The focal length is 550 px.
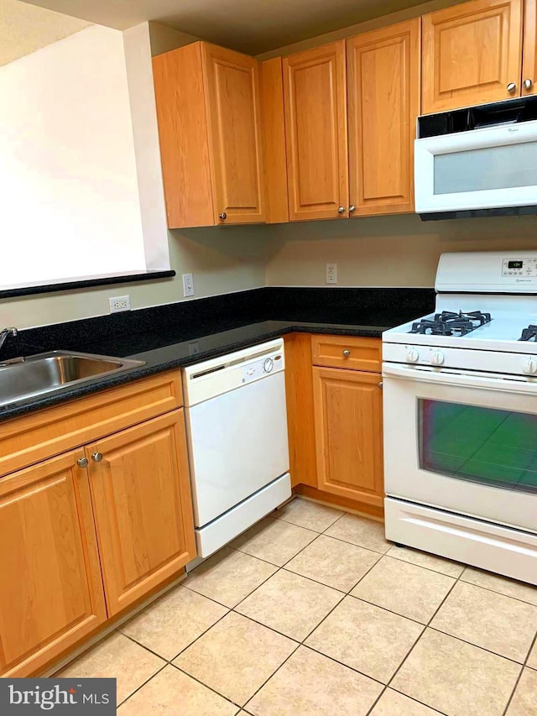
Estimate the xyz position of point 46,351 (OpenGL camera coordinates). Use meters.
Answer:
(-0.90, 0.03, -2.23)

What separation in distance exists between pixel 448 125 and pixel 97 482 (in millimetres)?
1896

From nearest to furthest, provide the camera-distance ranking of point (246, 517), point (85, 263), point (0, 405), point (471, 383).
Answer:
point (0, 405) < point (471, 383) < point (246, 517) < point (85, 263)

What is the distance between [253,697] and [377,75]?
2400mm

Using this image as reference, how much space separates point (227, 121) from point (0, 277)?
2075 millimetres

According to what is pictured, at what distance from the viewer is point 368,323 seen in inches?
96.3

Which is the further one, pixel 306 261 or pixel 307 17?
pixel 306 261

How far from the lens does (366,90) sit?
2.42 m

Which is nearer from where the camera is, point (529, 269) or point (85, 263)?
point (529, 269)

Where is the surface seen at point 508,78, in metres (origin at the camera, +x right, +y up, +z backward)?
(0.91, 1.05, -2.08)

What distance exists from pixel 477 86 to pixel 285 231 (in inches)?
52.0

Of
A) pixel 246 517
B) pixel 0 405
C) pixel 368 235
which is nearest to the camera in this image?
pixel 0 405

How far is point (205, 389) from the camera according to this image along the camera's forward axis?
6.84ft

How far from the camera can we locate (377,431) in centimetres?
240

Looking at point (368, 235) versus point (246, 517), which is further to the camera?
point (368, 235)

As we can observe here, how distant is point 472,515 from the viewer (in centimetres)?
211

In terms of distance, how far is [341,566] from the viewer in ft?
7.39

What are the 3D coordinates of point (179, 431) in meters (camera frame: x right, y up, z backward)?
(-0.33, -0.27, -2.03)

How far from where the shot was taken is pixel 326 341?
245cm

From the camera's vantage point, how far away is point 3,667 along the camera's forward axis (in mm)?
1552

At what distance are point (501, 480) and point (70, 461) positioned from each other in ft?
4.94

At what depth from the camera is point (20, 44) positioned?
3.20m

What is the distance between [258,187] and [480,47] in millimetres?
1130
